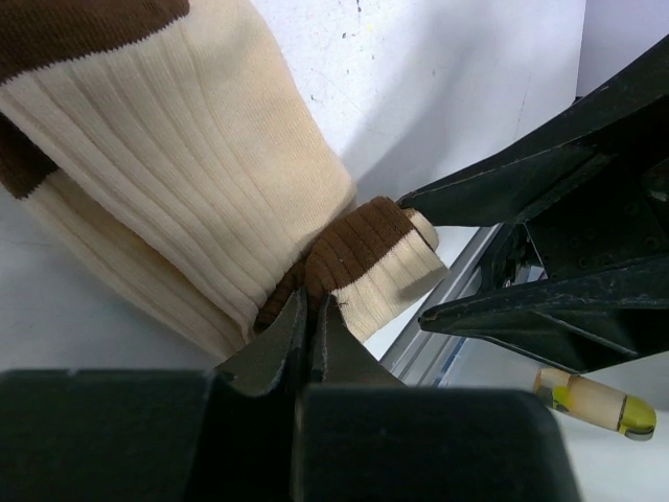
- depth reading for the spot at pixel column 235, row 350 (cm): 14
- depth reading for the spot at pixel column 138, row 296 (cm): 11
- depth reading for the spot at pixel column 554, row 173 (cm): 15
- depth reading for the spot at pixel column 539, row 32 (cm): 36
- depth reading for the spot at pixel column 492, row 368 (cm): 45
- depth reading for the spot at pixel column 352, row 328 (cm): 15
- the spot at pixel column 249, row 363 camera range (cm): 8
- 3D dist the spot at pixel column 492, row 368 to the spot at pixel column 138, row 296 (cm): 43
